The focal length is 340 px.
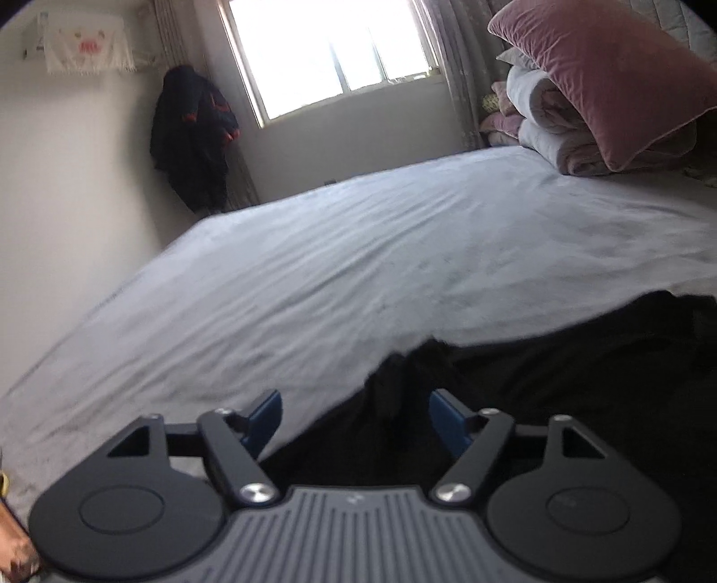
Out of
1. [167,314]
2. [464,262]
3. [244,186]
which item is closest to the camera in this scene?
[464,262]

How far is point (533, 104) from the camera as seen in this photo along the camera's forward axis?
0.63m

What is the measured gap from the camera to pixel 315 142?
215.0 centimetres

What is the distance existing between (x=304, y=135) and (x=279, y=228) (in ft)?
5.35

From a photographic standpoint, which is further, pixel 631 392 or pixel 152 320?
pixel 152 320

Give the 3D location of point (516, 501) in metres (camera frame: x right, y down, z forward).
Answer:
(0.032, 0.037, 0.053)

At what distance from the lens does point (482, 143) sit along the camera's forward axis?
5.958 feet

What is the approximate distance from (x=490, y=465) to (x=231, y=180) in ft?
8.42

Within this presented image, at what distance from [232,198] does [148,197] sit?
0.64 meters

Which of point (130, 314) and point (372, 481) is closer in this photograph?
point (372, 481)

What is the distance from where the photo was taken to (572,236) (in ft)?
1.26

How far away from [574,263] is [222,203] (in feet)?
7.37

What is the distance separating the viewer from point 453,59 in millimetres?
1575

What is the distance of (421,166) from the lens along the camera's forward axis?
3.762ft

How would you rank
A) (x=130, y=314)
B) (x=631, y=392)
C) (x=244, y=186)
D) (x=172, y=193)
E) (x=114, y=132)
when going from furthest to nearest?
(x=244, y=186) > (x=172, y=193) > (x=114, y=132) > (x=130, y=314) > (x=631, y=392)

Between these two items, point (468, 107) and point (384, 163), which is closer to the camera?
point (468, 107)

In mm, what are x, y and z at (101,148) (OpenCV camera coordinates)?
(-1557, -1029, 1417)

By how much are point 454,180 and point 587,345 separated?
70.9cm

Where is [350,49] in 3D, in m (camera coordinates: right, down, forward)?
(-0.034, -1.924, 1.851)

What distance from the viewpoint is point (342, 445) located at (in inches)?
8.73

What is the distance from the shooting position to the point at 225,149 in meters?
2.09

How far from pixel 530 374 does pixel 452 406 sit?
14.6 centimetres

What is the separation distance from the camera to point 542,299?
297 mm
